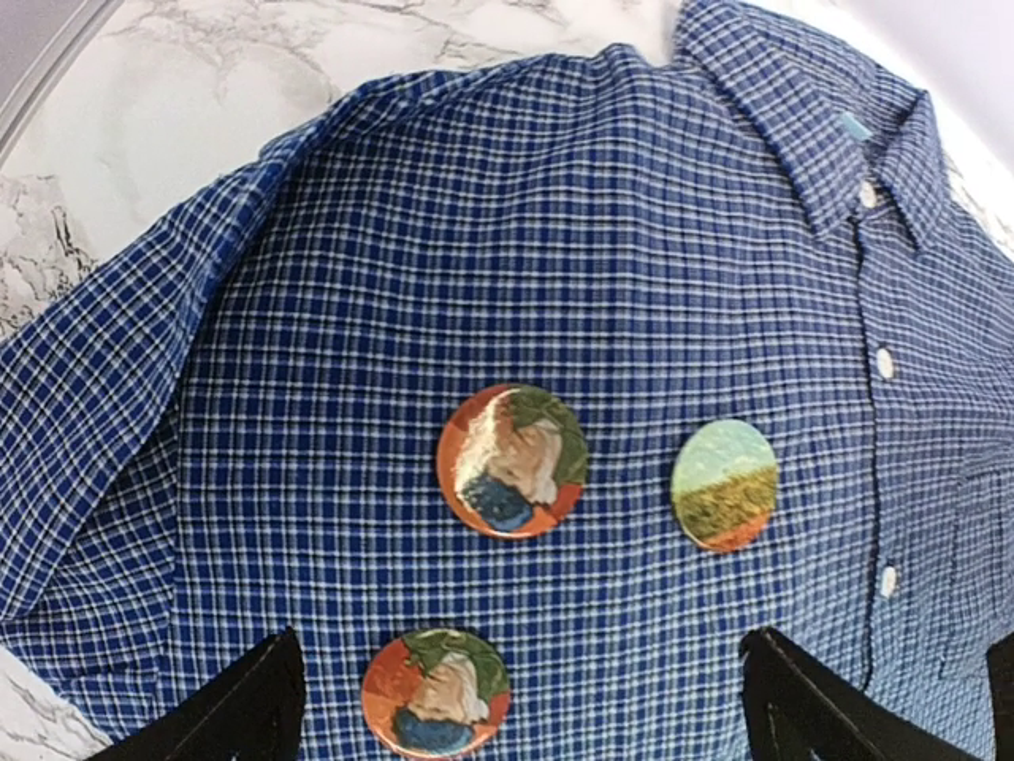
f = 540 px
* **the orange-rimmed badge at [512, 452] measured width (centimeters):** 4.3
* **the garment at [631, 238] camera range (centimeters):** 16.2
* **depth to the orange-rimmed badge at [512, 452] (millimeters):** 148
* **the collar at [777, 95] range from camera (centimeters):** 17.5
